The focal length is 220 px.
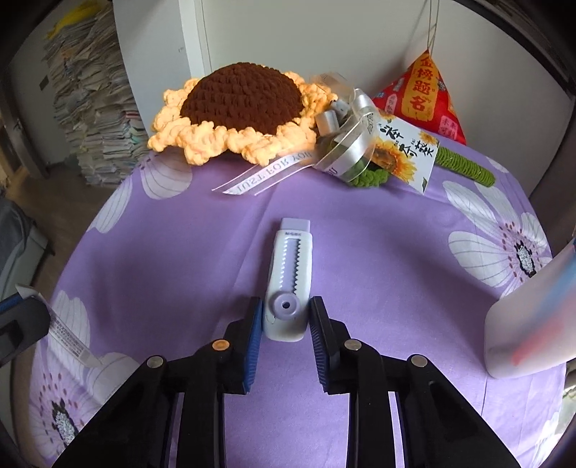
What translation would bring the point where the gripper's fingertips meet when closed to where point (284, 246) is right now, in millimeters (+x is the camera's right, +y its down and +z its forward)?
(-2, -36, 5)

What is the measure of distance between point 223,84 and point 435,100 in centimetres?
34.5

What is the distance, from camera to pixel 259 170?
0.169m

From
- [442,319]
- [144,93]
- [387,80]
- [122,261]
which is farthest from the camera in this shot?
[144,93]

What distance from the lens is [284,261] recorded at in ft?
0.423

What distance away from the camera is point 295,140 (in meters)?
0.178

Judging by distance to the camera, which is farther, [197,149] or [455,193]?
[455,193]

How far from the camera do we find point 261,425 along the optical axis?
0.290 ft

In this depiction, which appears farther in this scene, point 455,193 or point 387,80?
point 387,80

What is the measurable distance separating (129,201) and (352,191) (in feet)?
0.708

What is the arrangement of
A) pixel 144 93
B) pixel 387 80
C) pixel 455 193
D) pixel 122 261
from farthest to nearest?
pixel 144 93 → pixel 387 80 → pixel 455 193 → pixel 122 261

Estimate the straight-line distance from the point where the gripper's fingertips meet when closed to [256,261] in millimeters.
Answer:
37

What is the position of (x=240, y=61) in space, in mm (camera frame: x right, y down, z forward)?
(-110, -445, 387)

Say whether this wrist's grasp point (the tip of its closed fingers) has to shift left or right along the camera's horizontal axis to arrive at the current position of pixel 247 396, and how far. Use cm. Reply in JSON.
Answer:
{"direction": "left", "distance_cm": 2.2}

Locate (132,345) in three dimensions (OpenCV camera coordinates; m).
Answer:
(-0.101, 0.065, 0.109)

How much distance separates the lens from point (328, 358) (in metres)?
0.072

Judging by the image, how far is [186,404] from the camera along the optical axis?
47 millimetres

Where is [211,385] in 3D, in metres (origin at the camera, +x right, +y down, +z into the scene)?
(-0.023, 0.043, 0.056)

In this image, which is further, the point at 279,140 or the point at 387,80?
the point at 387,80

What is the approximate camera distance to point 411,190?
0.180 meters

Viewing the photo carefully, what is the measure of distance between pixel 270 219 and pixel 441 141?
0.286 meters

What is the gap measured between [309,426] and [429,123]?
0.429 m

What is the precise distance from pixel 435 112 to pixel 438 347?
1.204 ft

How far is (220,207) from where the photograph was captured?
0.562 feet

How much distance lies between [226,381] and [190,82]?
328 mm

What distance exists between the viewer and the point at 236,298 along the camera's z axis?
130mm

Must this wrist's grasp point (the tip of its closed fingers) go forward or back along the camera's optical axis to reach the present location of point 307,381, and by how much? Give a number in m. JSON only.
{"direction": "back", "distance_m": 0.026}
